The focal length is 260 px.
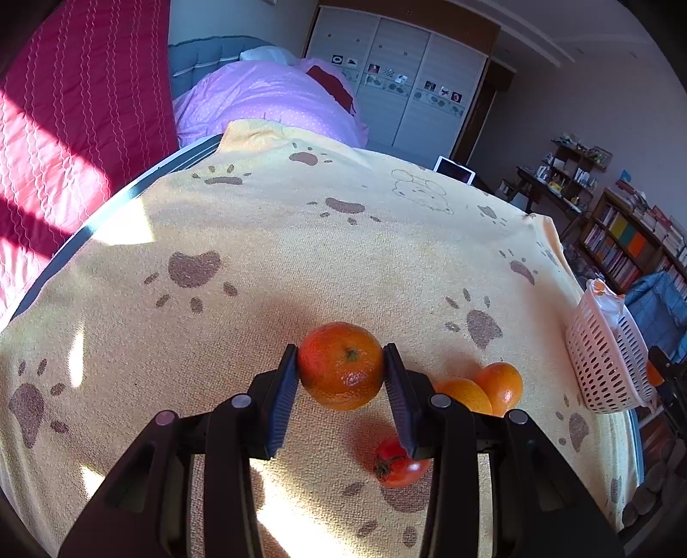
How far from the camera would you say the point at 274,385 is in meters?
0.09

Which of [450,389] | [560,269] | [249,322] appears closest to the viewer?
[450,389]

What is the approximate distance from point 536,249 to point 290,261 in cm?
40.0

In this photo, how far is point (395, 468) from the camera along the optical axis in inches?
3.86

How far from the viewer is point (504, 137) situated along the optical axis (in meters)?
3.34

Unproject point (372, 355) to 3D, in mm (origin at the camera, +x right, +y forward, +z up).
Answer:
(13, 105, -29)

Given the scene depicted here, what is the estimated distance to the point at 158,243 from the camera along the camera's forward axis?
178 millimetres

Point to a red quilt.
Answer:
(65, 107)

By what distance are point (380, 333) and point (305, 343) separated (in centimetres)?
7.9

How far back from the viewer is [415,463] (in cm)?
9.9

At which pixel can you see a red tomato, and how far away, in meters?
(397, 463), 0.099 meters

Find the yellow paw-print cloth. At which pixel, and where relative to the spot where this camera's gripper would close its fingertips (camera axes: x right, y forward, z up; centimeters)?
(300, 240), offset (-3.3, 8.5, 7.0)

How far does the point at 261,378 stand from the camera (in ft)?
0.30

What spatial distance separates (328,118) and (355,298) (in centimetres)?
94.8

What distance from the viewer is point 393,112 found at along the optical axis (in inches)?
118.04

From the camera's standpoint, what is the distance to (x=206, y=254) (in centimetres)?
18.4

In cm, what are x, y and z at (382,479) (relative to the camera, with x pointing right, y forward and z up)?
(1.9, 9.8, -9.2)

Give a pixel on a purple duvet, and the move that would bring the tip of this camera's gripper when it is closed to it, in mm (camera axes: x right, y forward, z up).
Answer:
(265, 98), offset (-291, 685, 751)

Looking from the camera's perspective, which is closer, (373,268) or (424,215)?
(373,268)

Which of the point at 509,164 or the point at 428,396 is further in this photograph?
the point at 509,164

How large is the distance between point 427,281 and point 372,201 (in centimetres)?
13.1
